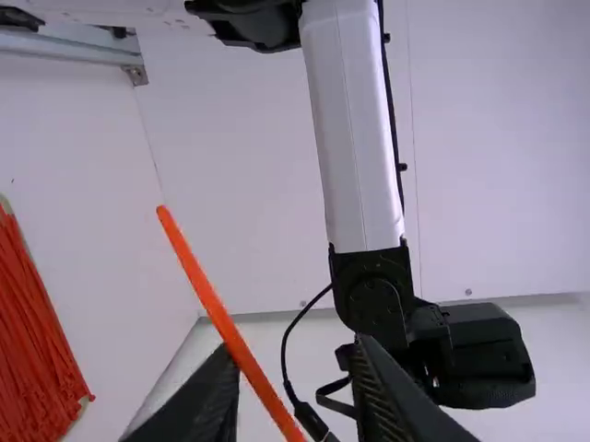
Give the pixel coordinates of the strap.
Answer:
(207, 295)

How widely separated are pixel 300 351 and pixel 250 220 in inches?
13.32

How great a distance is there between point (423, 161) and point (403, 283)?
0.61 meters

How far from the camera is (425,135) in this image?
0.78 meters

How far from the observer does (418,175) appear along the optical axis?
80.7 centimetres

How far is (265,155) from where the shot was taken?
0.84 meters

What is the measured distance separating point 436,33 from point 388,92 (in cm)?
57.3

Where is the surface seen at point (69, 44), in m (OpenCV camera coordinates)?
(-0.373, -0.298, 0.589)

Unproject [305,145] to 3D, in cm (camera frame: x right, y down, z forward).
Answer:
(2.1, -17.9, 81.7)

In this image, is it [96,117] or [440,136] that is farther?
[440,136]

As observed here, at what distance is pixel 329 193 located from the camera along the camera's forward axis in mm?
259

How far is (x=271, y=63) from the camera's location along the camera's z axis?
76.6cm

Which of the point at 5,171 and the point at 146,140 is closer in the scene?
the point at 5,171

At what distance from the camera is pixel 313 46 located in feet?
0.80

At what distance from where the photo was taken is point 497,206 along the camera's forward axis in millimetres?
810

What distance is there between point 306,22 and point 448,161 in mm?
634

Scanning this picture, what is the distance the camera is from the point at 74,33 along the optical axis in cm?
59.9

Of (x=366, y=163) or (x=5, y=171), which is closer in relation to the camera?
(x=366, y=163)
